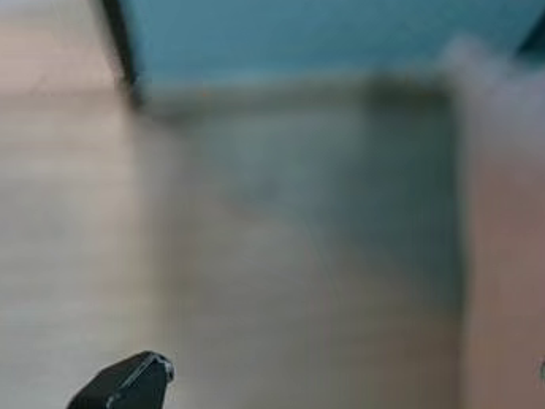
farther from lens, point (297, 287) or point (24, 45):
point (24, 45)
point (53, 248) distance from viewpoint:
32.3 inches
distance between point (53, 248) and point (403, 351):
17.8 inches
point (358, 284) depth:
31.4 inches
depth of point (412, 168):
33.9 inches
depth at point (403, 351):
30.2 inches
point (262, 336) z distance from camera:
30.7 inches
